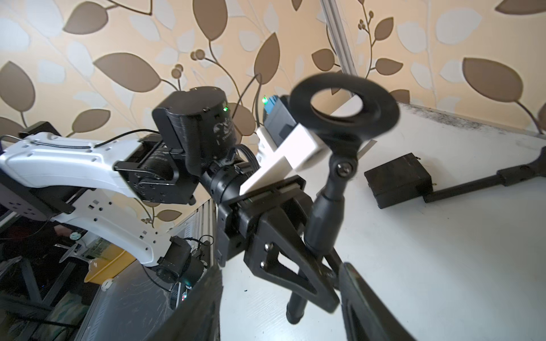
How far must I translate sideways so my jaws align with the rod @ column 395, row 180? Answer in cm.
right 22.7cm
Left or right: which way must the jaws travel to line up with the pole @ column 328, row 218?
right
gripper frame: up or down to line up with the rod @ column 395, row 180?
down
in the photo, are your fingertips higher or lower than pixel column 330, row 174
lower
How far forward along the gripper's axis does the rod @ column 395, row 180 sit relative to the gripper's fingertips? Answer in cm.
26.2cm
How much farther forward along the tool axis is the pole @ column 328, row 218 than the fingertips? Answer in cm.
4.4cm
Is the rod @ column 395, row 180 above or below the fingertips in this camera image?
above
